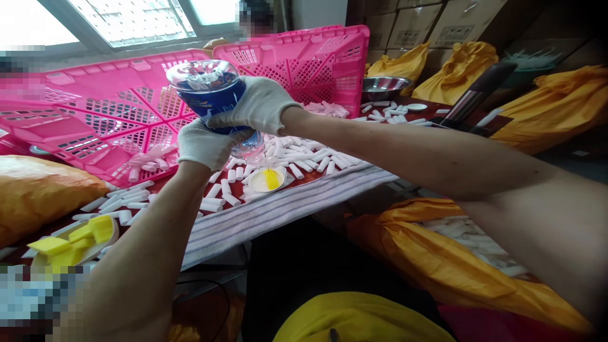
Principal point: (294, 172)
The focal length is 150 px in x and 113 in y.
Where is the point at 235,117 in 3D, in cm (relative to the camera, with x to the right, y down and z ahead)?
(-7.2, -9.0, 18.3)

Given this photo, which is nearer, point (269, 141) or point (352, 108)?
point (269, 141)

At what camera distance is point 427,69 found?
1.15 m

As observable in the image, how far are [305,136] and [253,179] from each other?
0.967ft

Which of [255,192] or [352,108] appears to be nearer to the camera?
[255,192]

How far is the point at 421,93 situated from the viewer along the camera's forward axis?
3.724 ft

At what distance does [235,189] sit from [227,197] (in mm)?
45

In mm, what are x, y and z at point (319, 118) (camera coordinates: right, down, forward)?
(28, -78, 164)

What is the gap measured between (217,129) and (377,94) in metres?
0.86

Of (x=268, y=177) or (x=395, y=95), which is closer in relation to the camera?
(x=268, y=177)

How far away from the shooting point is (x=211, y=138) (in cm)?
20.7

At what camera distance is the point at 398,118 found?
1.991ft

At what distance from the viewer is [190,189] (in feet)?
0.64

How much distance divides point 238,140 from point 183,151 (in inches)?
2.91

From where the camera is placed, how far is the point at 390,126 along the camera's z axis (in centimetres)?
15.1

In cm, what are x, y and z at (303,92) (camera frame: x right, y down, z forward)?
(4.1, -48.5, 68.1)

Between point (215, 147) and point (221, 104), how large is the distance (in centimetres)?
7.0

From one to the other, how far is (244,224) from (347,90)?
746 mm

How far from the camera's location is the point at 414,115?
650 millimetres

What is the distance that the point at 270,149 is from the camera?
0.50 m

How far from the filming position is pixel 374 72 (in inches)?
50.96

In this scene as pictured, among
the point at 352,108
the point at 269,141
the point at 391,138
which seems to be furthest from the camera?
the point at 352,108

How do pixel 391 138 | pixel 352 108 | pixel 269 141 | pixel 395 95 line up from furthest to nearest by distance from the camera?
pixel 395 95, pixel 352 108, pixel 269 141, pixel 391 138
